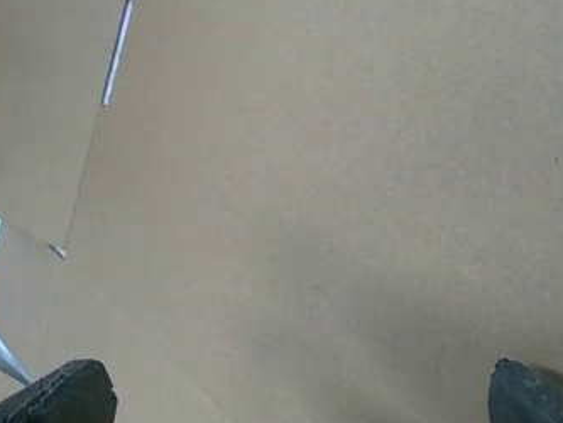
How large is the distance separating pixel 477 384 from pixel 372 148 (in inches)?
2.46

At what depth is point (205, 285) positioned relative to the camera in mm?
226

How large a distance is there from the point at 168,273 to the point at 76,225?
2.49 inches

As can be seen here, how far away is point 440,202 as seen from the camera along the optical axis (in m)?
0.165

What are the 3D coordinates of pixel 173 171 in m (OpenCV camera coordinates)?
(-0.034, -0.012, 0.241)

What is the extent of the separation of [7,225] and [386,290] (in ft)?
0.706

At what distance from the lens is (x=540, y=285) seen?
146mm

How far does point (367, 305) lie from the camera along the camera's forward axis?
0.585 feet

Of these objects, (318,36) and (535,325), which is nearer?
(535,325)

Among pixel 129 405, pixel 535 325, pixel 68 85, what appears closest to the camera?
pixel 535 325

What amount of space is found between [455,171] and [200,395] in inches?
4.35

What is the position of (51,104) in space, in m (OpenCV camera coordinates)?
(-0.092, -0.042, 0.305)

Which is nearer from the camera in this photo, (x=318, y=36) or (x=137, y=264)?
(x=318, y=36)

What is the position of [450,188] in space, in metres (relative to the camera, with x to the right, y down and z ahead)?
(0.038, -0.005, 0.163)

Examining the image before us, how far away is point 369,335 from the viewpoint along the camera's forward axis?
17.7 cm

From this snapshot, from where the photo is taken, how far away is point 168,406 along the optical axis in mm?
236

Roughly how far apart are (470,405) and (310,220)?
0.065 metres

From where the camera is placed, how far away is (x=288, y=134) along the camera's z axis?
0.203 meters

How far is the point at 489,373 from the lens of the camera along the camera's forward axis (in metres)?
0.152

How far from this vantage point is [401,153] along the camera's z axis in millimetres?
174

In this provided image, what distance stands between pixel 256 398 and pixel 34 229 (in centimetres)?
15.1

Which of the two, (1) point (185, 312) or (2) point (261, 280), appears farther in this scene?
(1) point (185, 312)

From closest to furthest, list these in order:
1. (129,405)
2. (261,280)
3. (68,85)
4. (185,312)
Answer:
1. (261,280)
2. (185,312)
3. (129,405)
4. (68,85)
